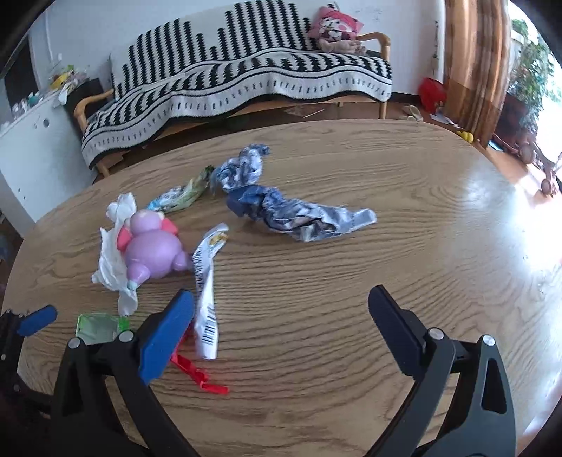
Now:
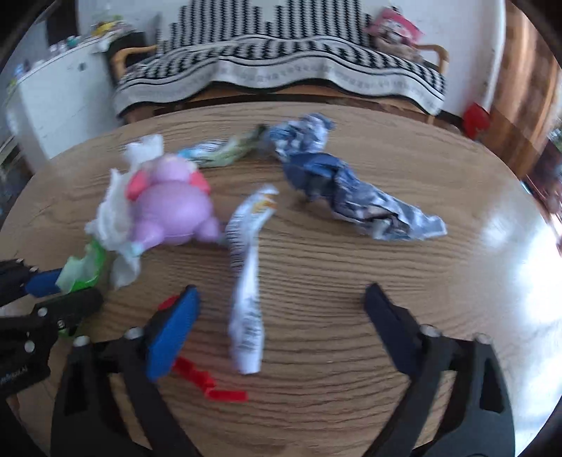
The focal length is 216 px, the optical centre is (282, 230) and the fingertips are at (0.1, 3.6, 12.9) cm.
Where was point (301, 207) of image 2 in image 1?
[250, 227]
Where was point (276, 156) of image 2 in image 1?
[225, 191]
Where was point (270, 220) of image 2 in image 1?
[225, 245]
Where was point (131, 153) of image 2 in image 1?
[113, 212]
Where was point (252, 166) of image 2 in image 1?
[208, 203]
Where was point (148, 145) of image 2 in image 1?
[125, 203]
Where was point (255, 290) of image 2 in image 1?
[212, 299]
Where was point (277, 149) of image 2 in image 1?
[224, 185]
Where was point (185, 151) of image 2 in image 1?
[154, 202]
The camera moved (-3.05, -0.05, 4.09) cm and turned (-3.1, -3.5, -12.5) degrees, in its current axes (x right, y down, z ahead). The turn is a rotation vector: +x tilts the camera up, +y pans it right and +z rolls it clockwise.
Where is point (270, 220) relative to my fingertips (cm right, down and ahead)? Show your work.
Same point in image 1: (225, 245)
Lens distortion: small
With the camera's turn undone = (225, 245) rotated by (3.1, 3.5, 12.5) degrees = (238, 222)
Shift in x = 238 − 270 = -32 px
Pixels from centre = 238 − 282 = -44 px
Depth = (focal length × move right − pixels from centre × move ahead) ÷ shift = (216 × (-3.05) − (-44) × 4.09) ÷ (-32) = (-658.8 − (-179.96)) ÷ (-32) = -478.84 ÷ (-32) = 15.0 cm
Right of the camera = (x − centre x) × depth ÷ focal length = (270 − 282) × 15.0 ÷ 216 = -0.8 cm
Down from the camera = (y − centre y) × depth ÷ focal length = (220 − 230) × 15.0 ÷ 216 = -0.7 cm
Offset = (right, down, depth) − fingertips = (-0.8, -0.7, 15.0) − (0.1, 3.6, 12.9) = (-0.9, -4.3, 2.1) cm
Would the fingertips close on that exact spot? no
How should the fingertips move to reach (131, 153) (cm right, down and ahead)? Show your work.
Same point in image 1: (113, 212)
Lens distortion: too large to triangulate
Depth ≈ 13.9 cm
Right of the camera ≈ -12.6 cm
Down from the camera ≈ -6.4 cm
Offset = (right, down, depth) − fingertips = (-12.6, -6.4, 13.9) − (0.1, 3.6, 12.9) = (-12.7, -10.0, 1.0) cm
Would the fingertips close on that exact spot? no
